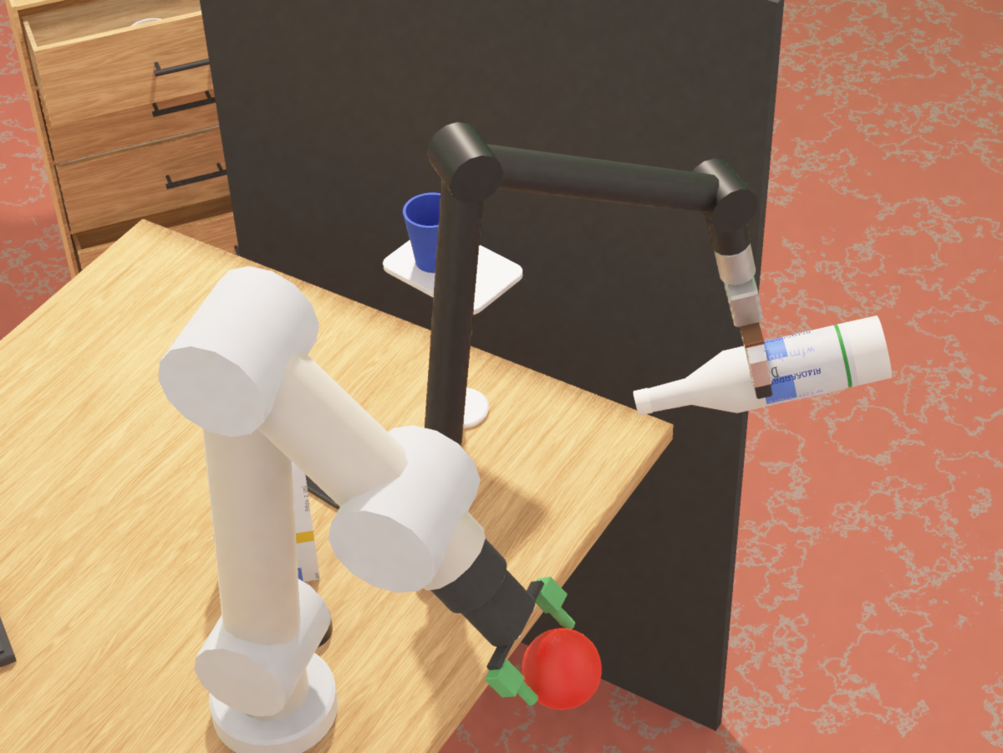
Query: Depth to the bottle at (788, 368), please.
A: 4.36 metres
B: 2.20 metres
C: 8.62 metres
D: 1.11 metres
Result: B: 2.20 metres
Query: Depth to the spot at pixel (460, 573), please.
A: 0.94 metres
B: 6.06 metres
C: 3.25 metres
D: 1.74 metres
Result: D: 1.74 metres
Query: Depth to the spot at pixel (449, 470), please.
A: 1.73 metres
B: 10.79 metres
C: 3.19 metres
D: 5.87 metres
Result: A: 1.73 metres
Query: Depth to the spot at pixel (715, 518), please.
A: 1.94 metres
B: 2.80 metres
Result: B: 2.80 metres
